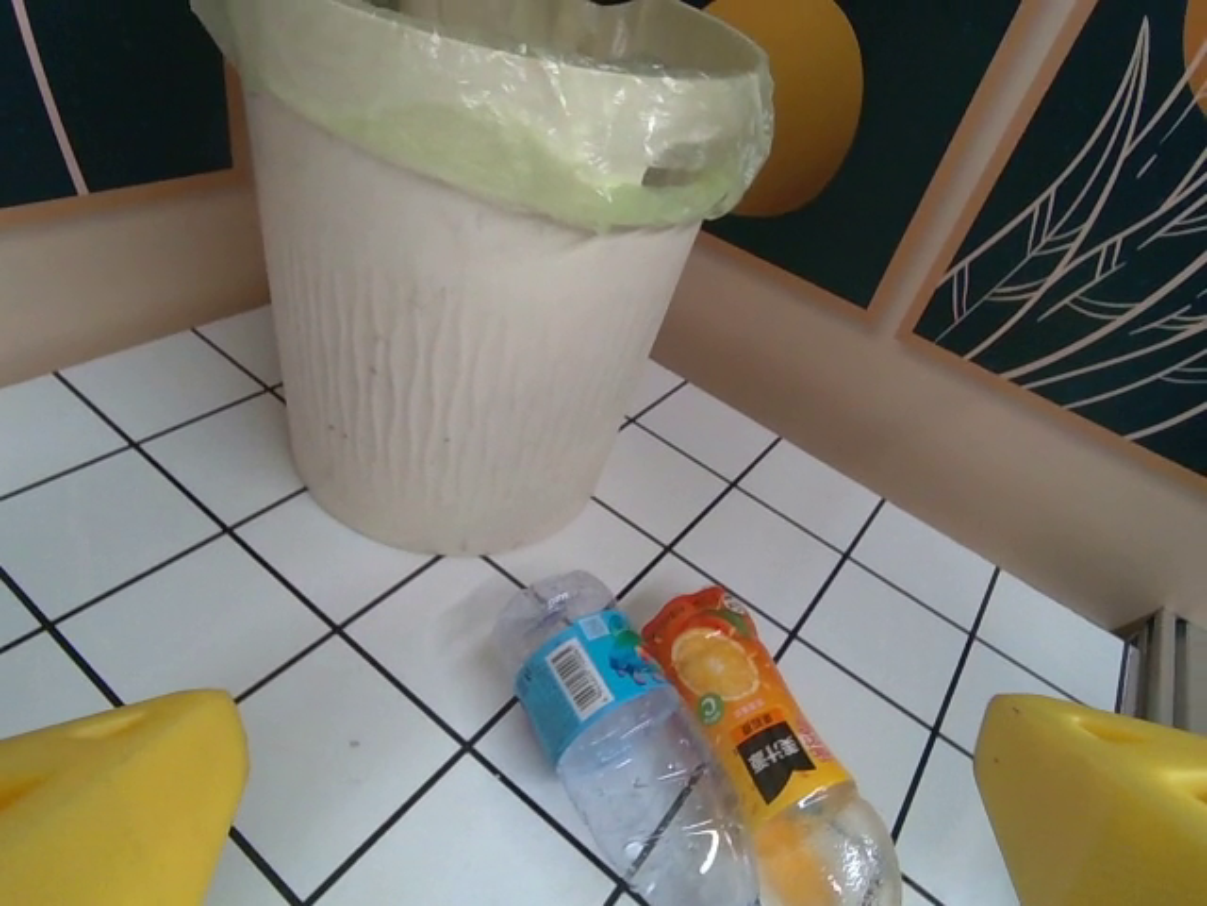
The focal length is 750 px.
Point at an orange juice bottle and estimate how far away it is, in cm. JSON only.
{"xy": [823, 844], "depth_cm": 33.5}
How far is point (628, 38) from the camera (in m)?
0.432
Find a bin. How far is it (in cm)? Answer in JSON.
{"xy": [493, 178], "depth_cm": 29.3}
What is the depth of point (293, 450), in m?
0.479
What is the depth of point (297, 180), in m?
0.321
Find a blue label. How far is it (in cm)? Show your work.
Location: (593, 669)
Edge pixels: (530, 717), (639, 639)
Size in the image = √((639 - 530)² + (717 - 639)²) = 134 px
Physical size ≈ 6.5 cm
Distance from the camera = focal length × physical size / size in the image = 750 × 6.5 / 134 = 36.4 cm
